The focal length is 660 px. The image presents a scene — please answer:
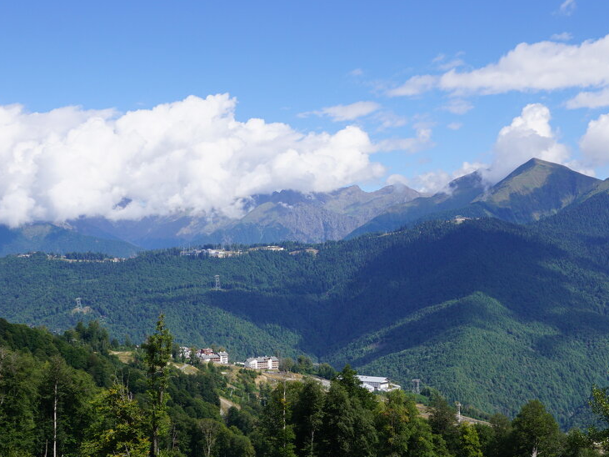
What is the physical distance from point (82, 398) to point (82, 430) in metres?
3.23

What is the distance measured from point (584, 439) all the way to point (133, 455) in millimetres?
23254

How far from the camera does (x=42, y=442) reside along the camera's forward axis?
6394 cm

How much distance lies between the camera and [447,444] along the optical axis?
6262 cm

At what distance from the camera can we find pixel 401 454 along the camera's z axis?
52637mm

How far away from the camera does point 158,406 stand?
36964 mm

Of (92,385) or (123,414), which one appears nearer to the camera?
(123,414)

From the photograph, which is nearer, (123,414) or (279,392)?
(123,414)

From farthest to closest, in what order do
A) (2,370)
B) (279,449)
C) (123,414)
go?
(2,370), (279,449), (123,414)

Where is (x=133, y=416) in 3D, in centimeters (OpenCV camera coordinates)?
(-970, 1082, 3862)

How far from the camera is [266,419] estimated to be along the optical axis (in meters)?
52.6

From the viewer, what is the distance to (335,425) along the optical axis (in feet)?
167

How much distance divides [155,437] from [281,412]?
15.6 meters

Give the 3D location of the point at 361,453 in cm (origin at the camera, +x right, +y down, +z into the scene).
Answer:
(440, 1732, 4995)

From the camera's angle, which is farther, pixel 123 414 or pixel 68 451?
pixel 68 451

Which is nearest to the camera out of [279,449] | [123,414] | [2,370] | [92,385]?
[123,414]

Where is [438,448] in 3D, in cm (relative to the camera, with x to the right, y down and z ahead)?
(1223, 2001, 5836)

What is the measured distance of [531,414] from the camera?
61.8m

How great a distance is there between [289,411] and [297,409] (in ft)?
2.13

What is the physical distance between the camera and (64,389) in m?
65.9

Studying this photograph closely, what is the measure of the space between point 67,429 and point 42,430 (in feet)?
10.2

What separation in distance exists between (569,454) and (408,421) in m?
19.0

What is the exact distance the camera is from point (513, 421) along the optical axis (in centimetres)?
6606
